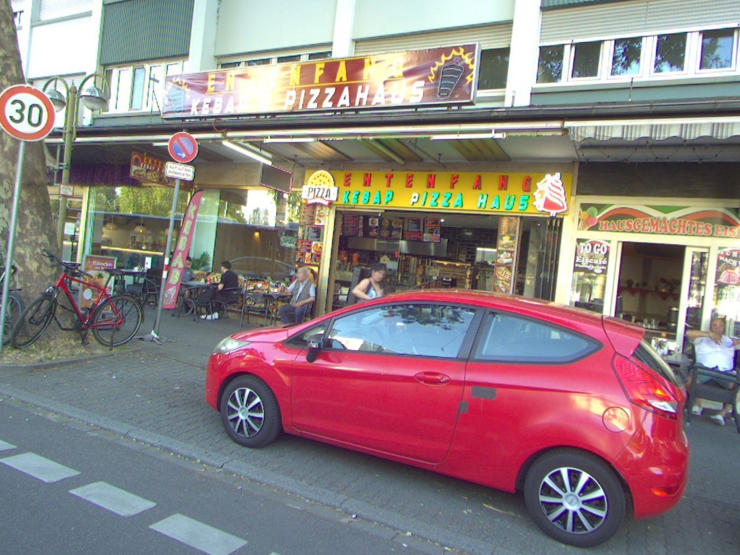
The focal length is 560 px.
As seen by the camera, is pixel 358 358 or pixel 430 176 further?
pixel 430 176

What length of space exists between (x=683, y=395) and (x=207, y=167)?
35.7ft

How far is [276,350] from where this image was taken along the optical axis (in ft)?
14.8

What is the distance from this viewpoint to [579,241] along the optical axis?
912cm

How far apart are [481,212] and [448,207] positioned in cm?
56

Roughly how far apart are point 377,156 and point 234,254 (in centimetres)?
489

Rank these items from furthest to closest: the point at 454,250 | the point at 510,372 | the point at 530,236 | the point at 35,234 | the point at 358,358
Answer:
1. the point at 454,250
2. the point at 530,236
3. the point at 35,234
4. the point at 358,358
5. the point at 510,372

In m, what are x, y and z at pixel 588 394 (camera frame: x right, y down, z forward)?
(1.36, 0.71, 3.67)

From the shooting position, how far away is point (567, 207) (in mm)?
9153

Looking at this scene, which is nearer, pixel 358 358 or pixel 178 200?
pixel 358 358

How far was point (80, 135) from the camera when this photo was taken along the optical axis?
11.4 m

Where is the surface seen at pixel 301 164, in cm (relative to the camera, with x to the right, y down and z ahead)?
(-141, -222, 1142)

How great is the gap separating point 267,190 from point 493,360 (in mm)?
8611

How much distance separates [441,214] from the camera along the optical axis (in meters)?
10.3

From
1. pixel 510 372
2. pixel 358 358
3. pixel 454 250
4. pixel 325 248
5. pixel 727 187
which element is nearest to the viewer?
pixel 510 372

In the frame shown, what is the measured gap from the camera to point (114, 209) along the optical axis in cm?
1409

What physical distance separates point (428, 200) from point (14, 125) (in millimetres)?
6511

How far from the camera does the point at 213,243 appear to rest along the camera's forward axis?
12792mm

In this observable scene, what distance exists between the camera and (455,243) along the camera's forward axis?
15988 mm

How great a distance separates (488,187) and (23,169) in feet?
22.8

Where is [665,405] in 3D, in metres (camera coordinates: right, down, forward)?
(1.82, 0.76, 3.64)

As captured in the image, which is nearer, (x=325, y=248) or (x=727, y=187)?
(x=727, y=187)

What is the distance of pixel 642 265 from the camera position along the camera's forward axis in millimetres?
13479
